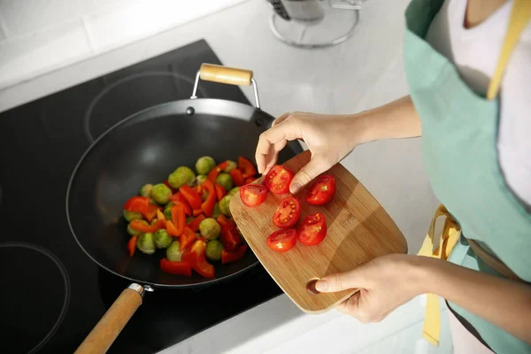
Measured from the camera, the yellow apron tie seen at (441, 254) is 101.5 cm away.
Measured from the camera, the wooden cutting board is 99.1 cm away.
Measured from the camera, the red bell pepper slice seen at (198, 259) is 107.7 cm away.
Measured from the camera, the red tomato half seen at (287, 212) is 101.8 cm away.
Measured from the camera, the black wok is 123.3 cm away.
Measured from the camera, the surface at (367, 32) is 140.4 cm away.
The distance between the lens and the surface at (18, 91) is 136.9 cm.
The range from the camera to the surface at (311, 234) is 98.8 cm.
